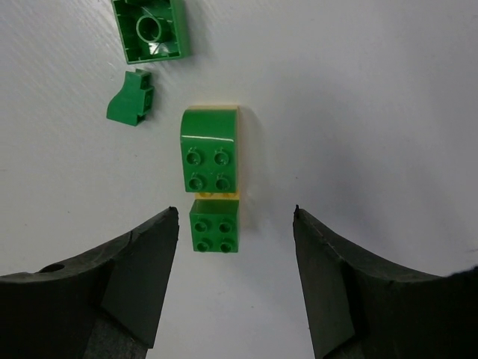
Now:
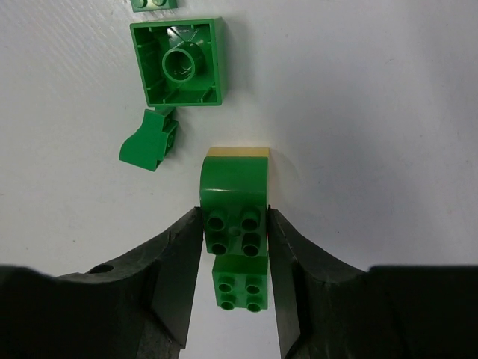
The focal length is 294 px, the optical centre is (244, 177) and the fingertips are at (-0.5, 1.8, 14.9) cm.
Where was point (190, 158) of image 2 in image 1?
[167, 119]
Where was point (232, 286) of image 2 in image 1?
[206, 226]
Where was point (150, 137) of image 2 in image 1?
[131, 94]
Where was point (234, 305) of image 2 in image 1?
[208, 247]
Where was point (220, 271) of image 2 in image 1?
[197, 212]
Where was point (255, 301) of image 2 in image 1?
[227, 241]
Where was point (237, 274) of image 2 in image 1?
[211, 214]
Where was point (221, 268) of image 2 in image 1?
[197, 211]
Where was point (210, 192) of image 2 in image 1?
[188, 138]
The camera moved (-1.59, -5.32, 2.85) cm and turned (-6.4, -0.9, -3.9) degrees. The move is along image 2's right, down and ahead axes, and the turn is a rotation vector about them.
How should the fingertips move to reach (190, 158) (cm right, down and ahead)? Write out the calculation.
Same point in image 1: (167, 119)
Lens distortion: small
Corrected for the turn = (167, 119) rotated by (6.4, 0.9, 3.9) degrees = (175, 79)
Parallax in y = 79 − 158 = -79 px
Pixels from centre = 79 − 177 = -98 px
Depth = (focal length × move down − pixels from centre × move ahead) / parallax = (294 × (-5.32) − (-98) × 2.85) / (-79) = (-1564.08 − (-279.3)) / (-79) = -1284.78 / (-79) = 16.3 cm
Right of the camera = (x − centre x) × depth / focal length = (190 − 244) × 16.3 / 294 = -3.0 cm
Down from the camera = (y − centre y) × depth / focal length = (158 − 177) × 16.3 / 294 = -1.1 cm
Offset = (right, down, depth) − fingertips = (-3.0, -1.1, 16.3) − (-0.5, 1.8, 14.9) = (-2.5, -2.9, 1.4) cm
Between the fingers? no
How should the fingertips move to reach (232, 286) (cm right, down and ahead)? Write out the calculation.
Same point in image 1: (206, 226)
Lens distortion: small
Corrected for the turn = (206, 226) rotated by (6.4, 0.9, 3.9) degrees = (209, 190)
Parallax in y = 190 − 286 = -96 px
Pixels from centre = 190 − 177 = 13 px
Depth = (focal length × move down − pixels from centre × move ahead) / parallax = (294 × (-5.32) − 13 × 2.85) / (-96) = (-1564.08 − 37.05) / (-96) = -1601.13 / (-96) = 16.7 cm
Right of the camera = (x − centre x) × depth / focal length = (232 − 244) × 16.7 / 294 = -0.7 cm
Down from the camera = (y − centre y) × depth / focal length = (286 − 177) × 16.7 / 294 = 6.2 cm
Offset = (right, down, depth) − fingertips = (-0.7, 6.2, 16.7) − (-0.5, 1.8, 14.9) = (-0.2, 4.4, 1.8) cm
Between the fingers? no
